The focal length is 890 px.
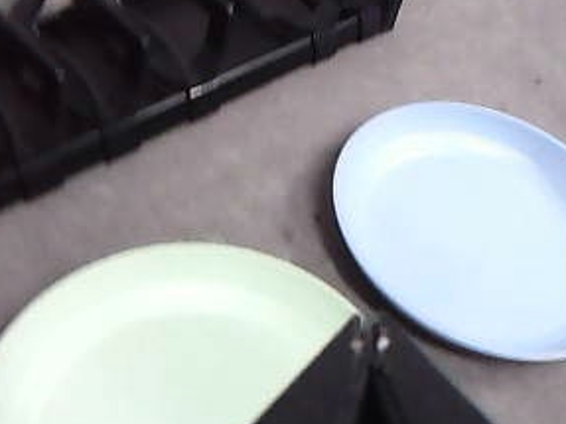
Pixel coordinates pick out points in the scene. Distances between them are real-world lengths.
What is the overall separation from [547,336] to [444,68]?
241 mm

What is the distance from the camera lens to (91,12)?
52.0cm

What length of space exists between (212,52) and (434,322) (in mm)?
216

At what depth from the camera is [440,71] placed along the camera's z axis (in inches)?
26.06

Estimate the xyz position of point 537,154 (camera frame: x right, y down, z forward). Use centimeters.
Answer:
(17.4, -3.9, 59.9)

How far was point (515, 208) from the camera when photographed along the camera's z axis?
57.6 centimetres

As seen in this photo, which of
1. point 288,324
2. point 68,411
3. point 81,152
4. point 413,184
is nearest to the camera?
point 68,411

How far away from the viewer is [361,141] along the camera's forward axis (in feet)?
1.852

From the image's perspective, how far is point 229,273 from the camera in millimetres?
480

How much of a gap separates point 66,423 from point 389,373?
347 mm

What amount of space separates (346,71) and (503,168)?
0.134m

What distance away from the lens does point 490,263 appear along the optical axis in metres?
0.541

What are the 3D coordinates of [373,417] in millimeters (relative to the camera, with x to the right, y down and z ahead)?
(11, 26, 114)

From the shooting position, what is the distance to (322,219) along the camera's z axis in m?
0.543

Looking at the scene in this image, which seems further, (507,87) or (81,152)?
(507,87)

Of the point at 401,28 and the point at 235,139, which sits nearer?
the point at 235,139

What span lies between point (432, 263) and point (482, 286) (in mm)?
32

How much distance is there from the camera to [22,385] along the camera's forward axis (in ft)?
1.393

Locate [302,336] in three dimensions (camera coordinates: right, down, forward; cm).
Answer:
(1.1, 6.5, 47.5)

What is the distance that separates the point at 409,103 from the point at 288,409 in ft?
1.789

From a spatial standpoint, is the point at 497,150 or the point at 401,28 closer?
the point at 497,150

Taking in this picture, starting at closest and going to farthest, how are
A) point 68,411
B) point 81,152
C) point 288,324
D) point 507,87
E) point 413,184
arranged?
point 68,411 < point 288,324 < point 81,152 < point 413,184 < point 507,87

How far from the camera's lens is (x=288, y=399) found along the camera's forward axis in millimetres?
104
